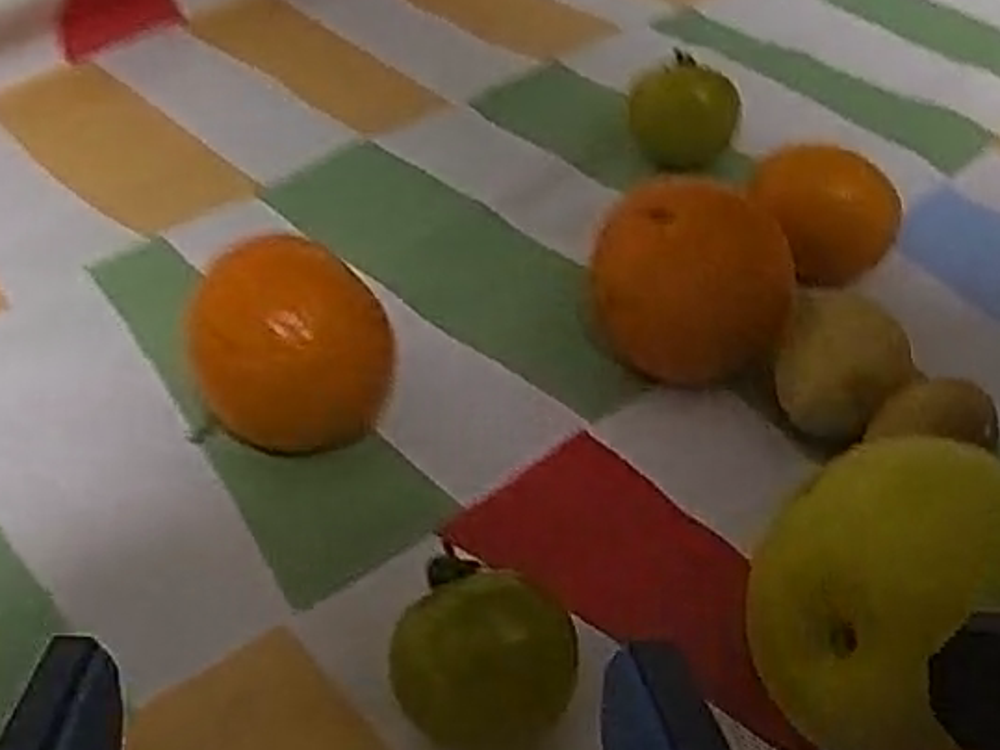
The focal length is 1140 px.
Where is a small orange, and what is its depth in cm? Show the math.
Pixel: (687, 262)
Endpoints: (692, 179), (692, 385)
Size in the image = 385 - 179 = 206 px
Actual size ≈ 4.1 cm
Distance from the camera = focal length × actual size / size in the image = 1140 × 4.1 / 206 = 22.7 cm
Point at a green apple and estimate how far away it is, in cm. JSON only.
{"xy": [904, 539], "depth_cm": 14.0}
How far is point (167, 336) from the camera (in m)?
0.249
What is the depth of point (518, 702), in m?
0.158
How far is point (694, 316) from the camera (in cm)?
20.9
